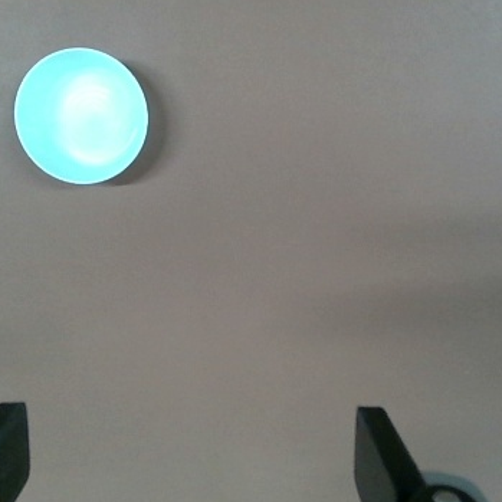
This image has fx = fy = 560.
- Looking at this photo, what's the depth of the light blue bowl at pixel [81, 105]? Roughly is fine.
- 53 cm
- On which side, left or right, of the fingers is the light blue bowl?
- left
- Along the gripper frame's vertical axis, how far is the light blue bowl from where the gripper points? Roughly is fine.
- up 12 cm
